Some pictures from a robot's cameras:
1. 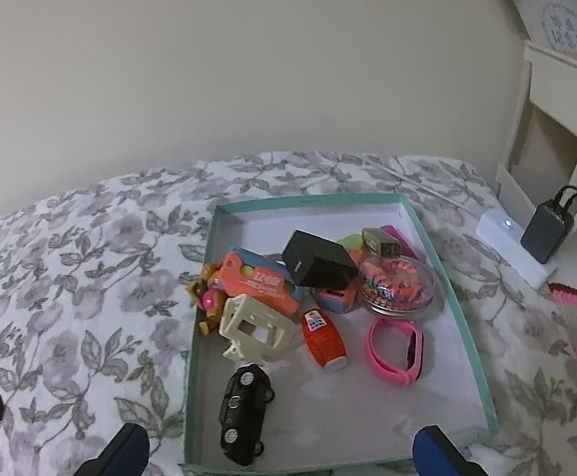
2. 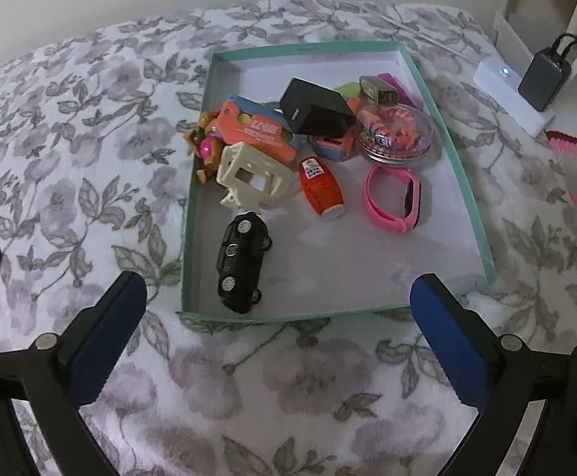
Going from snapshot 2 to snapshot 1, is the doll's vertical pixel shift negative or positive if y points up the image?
negative

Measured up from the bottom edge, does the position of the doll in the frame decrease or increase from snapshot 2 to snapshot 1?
decrease

